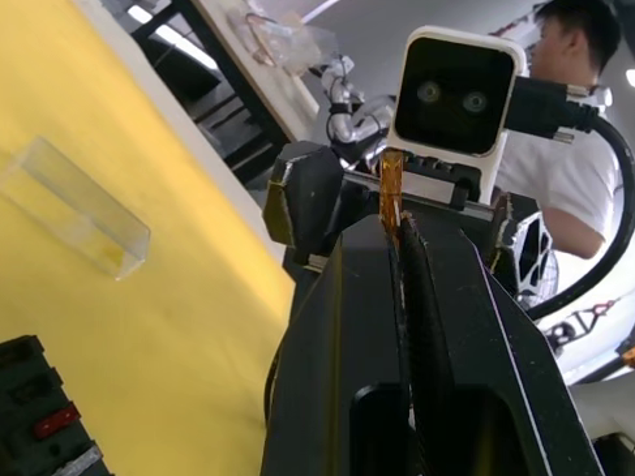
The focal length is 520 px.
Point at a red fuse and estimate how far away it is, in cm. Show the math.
Location: (64, 417)
Edge pixels: (34, 434), (75, 410)
Size in the image = sqrt((75 - 34)^2 + (434 - 410)^2) = 48 px
True size: about 1.6 cm
Depth = focal length * true size / size in the image = 520 * 1.6 / 48 = 17.3 cm
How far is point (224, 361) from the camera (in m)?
0.371
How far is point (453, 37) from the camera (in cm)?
19.2
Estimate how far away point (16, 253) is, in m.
0.257
